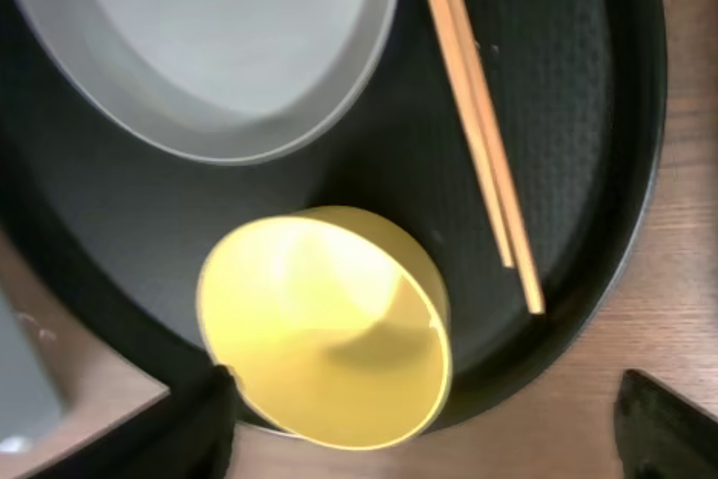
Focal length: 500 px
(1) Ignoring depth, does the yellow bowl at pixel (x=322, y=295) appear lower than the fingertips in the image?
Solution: no
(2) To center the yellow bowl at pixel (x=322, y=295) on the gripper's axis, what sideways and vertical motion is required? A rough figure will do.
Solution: 2 inches left, then 3 inches down
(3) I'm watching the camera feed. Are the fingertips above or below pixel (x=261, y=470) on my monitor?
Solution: above
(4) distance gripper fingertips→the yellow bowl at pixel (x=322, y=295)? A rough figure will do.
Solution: 7 inches
